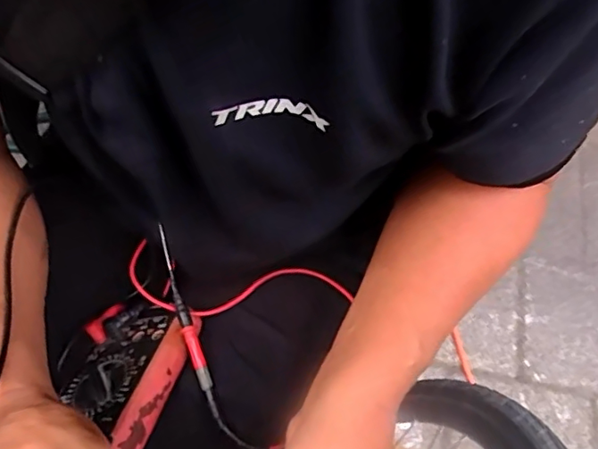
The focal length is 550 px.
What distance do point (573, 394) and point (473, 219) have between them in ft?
2.383

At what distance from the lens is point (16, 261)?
34.5cm

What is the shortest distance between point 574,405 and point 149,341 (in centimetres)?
79.6

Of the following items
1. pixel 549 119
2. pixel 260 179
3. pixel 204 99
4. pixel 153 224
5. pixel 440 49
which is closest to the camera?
pixel 440 49

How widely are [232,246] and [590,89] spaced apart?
22.9 cm

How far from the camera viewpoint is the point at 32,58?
0.854ft

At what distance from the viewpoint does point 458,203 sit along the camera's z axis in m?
0.368

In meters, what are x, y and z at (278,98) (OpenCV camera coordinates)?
(-0.009, -0.057, 0.248)

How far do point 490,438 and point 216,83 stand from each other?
442 millimetres

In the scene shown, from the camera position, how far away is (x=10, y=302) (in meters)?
0.321

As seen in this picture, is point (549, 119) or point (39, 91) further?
point (39, 91)

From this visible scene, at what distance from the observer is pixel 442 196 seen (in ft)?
1.246

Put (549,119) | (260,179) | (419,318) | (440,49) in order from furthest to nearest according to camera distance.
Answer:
(419,318) > (260,179) > (549,119) > (440,49)

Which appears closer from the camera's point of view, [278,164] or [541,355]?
[278,164]

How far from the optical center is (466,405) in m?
0.572

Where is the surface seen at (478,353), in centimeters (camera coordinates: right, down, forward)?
(30.6, 22.0, 93.7)

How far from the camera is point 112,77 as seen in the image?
249 millimetres

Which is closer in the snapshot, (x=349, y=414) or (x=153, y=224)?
(x=349, y=414)

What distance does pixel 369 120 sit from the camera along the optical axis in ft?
0.802

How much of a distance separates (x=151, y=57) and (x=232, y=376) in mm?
272

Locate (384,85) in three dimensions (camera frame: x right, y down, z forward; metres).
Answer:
(0.035, -0.057, 0.224)

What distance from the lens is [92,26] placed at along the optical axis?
219mm

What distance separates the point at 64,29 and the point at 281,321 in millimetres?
285
